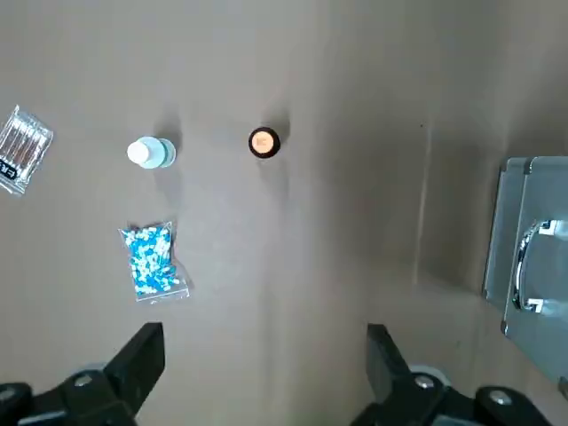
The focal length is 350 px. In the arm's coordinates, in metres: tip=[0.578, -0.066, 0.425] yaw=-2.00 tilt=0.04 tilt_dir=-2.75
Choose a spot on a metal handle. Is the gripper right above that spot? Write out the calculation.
Metal handle: at (533, 305)
Where the gripper would land: (277, 209)
Error right in the picture ~ 0.303 m
Error up in the picture ~ -0.091 m
Picture right, in the arm's axes = (cos(yaw), sin(yaw)) = (cos(-2.00), sin(-2.00)) = (-0.416, -0.909)
Picture up, in the arm's axes = (-sin(yaw), cos(yaw)) = (0.909, -0.416)
Move = error right * picture right + error up * picture up = 0.303 * (-0.416, -0.909) + (-0.091) * (0.909, -0.416) = (-0.209, -0.238) m
New position = tip + move = (0.578, -0.066) + (-0.209, -0.238) = (0.369, -0.304) m
Length of the move = sqrt((-0.209)**2 + (-0.238)**2) = 0.317 m
Lined up (within 0.02 m)? 0.317 >= 0.02, so no
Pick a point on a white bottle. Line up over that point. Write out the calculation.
White bottle: at (151, 153)
Where the gripper would land: (277, 209)
Error right in the picture ~ -0.172 m
Error up in the picture ~ 0.091 m
Picture right, in the arm's axes = (cos(yaw), sin(yaw)) = (cos(-2.00), sin(-2.00)) = (-0.416, -0.909)
Picture up, in the arm's axes = (-sin(yaw), cos(yaw)) = (0.909, -0.416)
Move = error right * picture right + error up * picture up = -0.172 * (-0.416, -0.909) + 0.091 * (0.909, -0.416) = (0.154, 0.118) m
New position = tip + move = (0.578, -0.066) + (0.154, 0.118) = (0.732, 0.052) m
Length of the move = sqrt(0.154**2 + 0.118**2) = 0.194 m
Lined up to begin with (within 0.02 m)? 0.194 >= 0.02, so no
